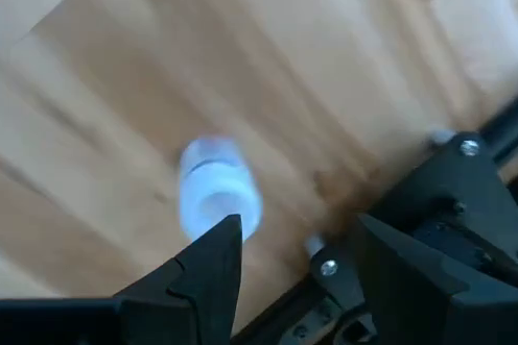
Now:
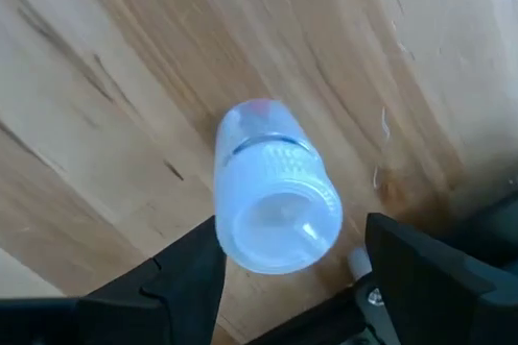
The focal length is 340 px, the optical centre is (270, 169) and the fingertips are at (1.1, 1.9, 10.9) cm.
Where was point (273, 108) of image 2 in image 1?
[217, 139]
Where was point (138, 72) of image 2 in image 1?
[123, 130]
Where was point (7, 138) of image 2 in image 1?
[27, 189]
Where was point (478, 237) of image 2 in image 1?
[392, 210]
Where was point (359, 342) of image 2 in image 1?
[323, 308]
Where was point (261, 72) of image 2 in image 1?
[209, 116]
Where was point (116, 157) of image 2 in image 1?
[111, 192]
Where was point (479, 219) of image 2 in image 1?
[391, 197]
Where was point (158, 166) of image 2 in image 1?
[142, 193]
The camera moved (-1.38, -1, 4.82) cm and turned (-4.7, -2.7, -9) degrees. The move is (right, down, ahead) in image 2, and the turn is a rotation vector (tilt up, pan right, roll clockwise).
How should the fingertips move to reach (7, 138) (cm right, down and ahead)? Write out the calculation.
Match in image 1: (27, 189)
Lens distortion: small
Corrected for the turn = (27, 189) rotated by (4.7, 2.7, 9) degrees = (52, 125)
Parallax in x = 52 − 7 = 45 px
Pixels from centre = 52 − 270 = -218 px
Depth = (focal length × move right − pixels from centre × move ahead) ÷ parallax = (340 × (-1.38) − (-218) × 4.82) ÷ 45 = (-469.2 − (-1050.76)) ÷ 45 = 581.56 ÷ 45 = 12.9 cm
Right of the camera = (x − centre x) × depth ÷ focal length = (7 − 270) × 12.9 ÷ 340 = -10.0 cm
Down from the camera = (y − centre y) × depth ÷ focal length = (138 − 169) × 12.9 ÷ 340 = -1.2 cm
From the fingertips = (right, down, depth) − fingertips = (-10.0, -1.2, 12.9) − (1.1, 1.9, 10.9) = (-11.1, -3.1, 2.0) cm
Between the fingers? no
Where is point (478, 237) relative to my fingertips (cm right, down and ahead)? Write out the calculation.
Match in image 1: (392, 210)
Lens distortion: small
Corrected for the turn = (392, 210) rotated by (4.7, 2.7, 9) degrees = (403, 202)
Parallax in x = 403 − 478 = -75 px
Pixels from centre = 403 − 270 = 133 px
Depth = (focal length × move right − pixels from centre × move ahead) ÷ parallax = (340 × (-1.38) − 133 × 4.82) ÷ (-75) = (-469.2 − 641.06) ÷ (-75) = -1110.26 ÷ (-75) = 14.8 cm
Right of the camera ≈ 9.2 cm
Down from the camera ≈ 3.0 cm
From the fingertips = (right, down, depth) − fingertips = (9.2, 3.0, 14.8) − (1.1, 1.9, 10.9) = (8.1, 1.1, 3.9) cm
Between the fingers? no
